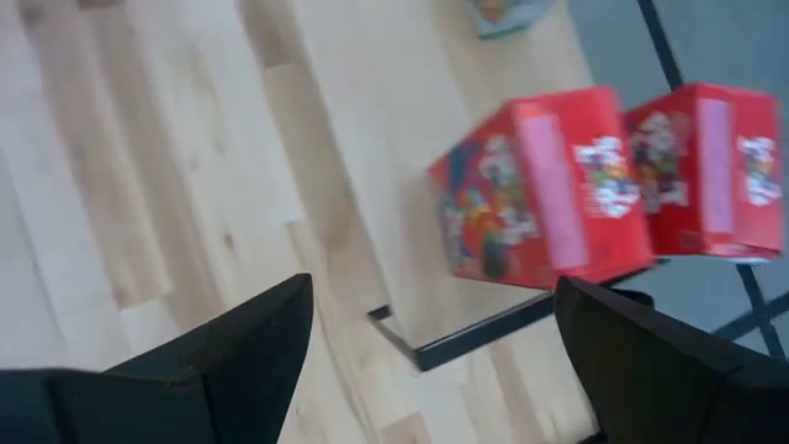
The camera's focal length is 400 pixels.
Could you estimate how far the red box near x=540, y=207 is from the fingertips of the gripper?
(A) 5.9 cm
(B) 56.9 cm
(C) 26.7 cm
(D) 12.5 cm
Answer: A
